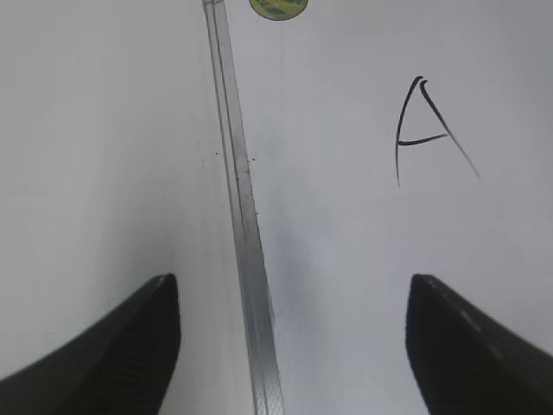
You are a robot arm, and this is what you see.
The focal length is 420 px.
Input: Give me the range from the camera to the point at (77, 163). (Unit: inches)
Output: 13.4 inches
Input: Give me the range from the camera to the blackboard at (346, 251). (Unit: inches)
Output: 12.2 inches
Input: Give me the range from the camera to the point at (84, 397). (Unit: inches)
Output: 2.7 inches
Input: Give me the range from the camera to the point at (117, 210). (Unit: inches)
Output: 12.8 inches
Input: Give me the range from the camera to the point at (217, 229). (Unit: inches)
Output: 12.6 inches
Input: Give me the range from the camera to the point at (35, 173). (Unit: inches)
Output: 13.2 inches
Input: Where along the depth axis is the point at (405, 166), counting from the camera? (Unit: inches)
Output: 13.2 inches
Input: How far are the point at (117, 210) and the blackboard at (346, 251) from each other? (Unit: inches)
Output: 6.9 inches
